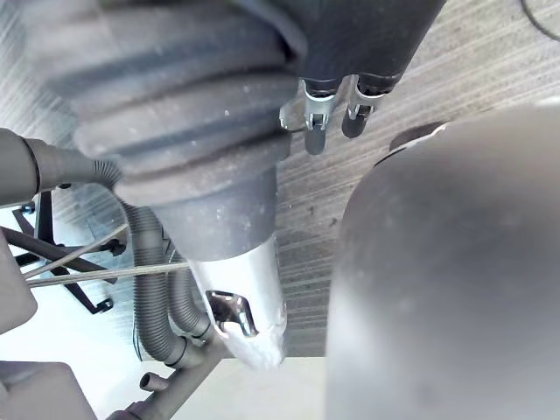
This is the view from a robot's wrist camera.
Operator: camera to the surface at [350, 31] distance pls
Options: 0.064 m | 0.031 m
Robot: 0.064 m
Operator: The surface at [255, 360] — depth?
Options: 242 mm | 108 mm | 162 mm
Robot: 108 mm
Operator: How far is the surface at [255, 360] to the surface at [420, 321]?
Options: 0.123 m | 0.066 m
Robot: 0.066 m
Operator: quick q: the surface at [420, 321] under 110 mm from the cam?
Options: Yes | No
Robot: Yes
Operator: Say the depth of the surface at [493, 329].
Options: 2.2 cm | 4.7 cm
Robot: 4.7 cm
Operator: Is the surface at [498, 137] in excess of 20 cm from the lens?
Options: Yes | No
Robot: No
